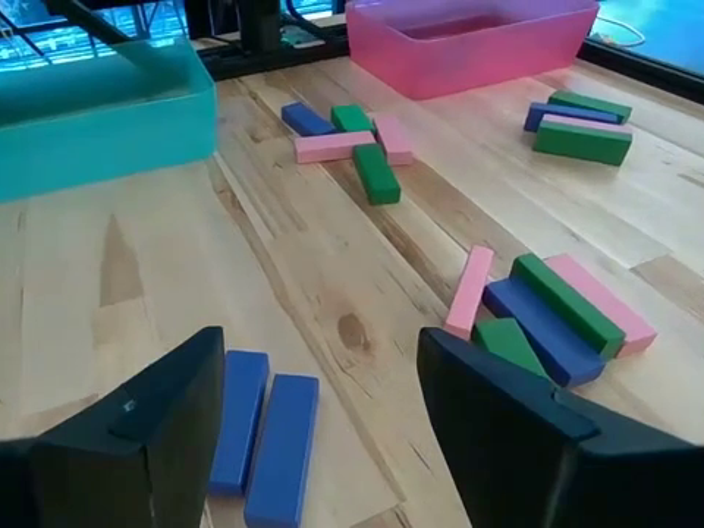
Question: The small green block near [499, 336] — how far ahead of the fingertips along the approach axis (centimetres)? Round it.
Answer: 14 cm

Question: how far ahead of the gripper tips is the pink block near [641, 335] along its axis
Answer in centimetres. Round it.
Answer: 14 cm

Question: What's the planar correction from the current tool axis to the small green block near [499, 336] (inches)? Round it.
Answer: Right by 4 in, down by 3 in

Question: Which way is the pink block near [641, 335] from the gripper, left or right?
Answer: Right

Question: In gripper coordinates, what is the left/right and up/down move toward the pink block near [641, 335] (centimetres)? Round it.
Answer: Right by 18 cm, down by 7 cm

